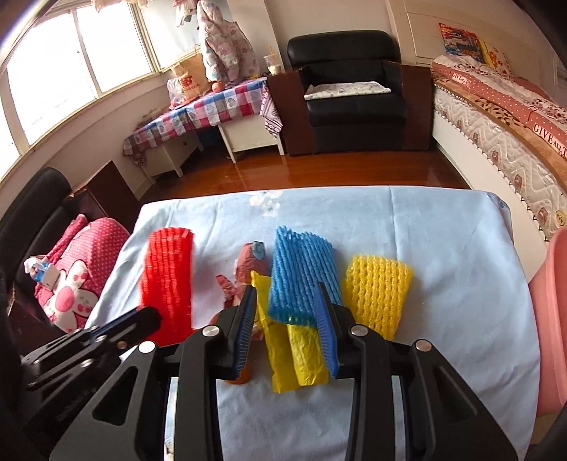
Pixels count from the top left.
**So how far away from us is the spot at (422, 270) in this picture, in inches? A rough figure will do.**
6

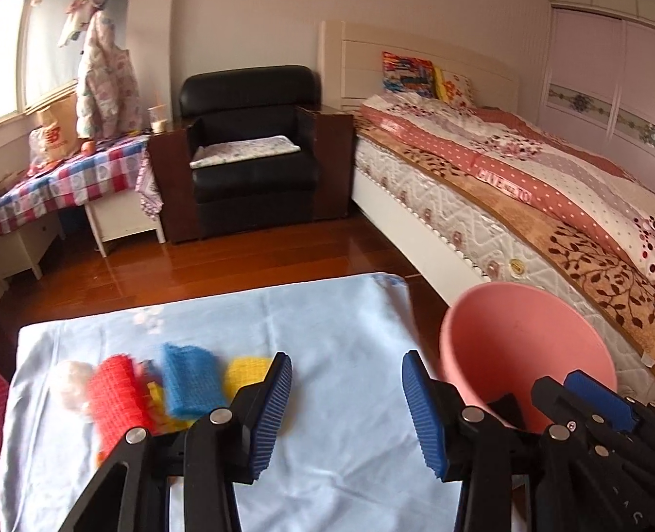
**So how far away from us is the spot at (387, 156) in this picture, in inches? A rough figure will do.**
44

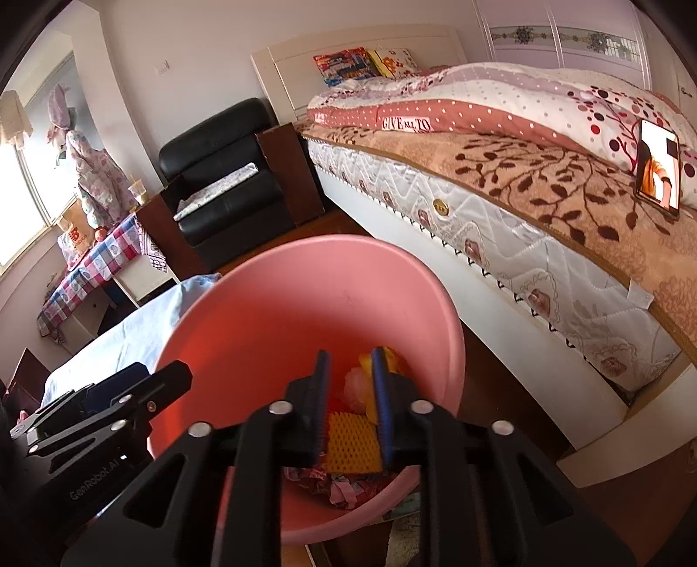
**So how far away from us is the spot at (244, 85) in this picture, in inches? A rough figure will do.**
54

